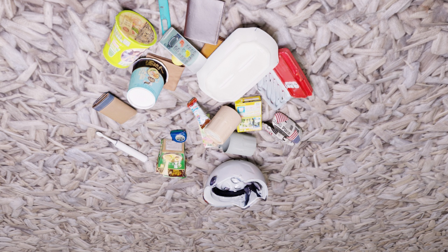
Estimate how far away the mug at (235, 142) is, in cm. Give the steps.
Opposite edges: (220, 145), (255, 150)
Real span ~ 13.2 cm
Apparent span = sqrt((255 - 220)**2 + (150 - 145)**2) = 35 px
Focal length ~ 320 px
Depth = focal length * real span / apparent span = 320 * 13.2 / 35 = 120.7 cm
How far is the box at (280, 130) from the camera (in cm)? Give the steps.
Opposite edges: (271, 120), (300, 141)
Real span ~ 12.7 cm
Apparent span = sqrt((300 - 271)**2 + (141 - 120)**2) = 36 px
Depth = focal length * real span / apparent span = 320 * 12.7 / 36 = 112.9 cm
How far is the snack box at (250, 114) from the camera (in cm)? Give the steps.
Opposite edges: (248, 96), (248, 131)
Real span ~ 11.9 cm
Apparent span = 131 - 96 = 35 px
Depth = focal length * real span / apparent span = 320 * 11.9 / 35 = 108.8 cm
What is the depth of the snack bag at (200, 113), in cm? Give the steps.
Opposite edges: (190, 100), (206, 124)
Real span ~ 9.5 cm
Apparent span = sqrt((206 - 190)**2 + (124 - 100)**2) = 29 px
Depth = focal length * real span / apparent span = 320 * 9.5 / 29 = 104.8 cm
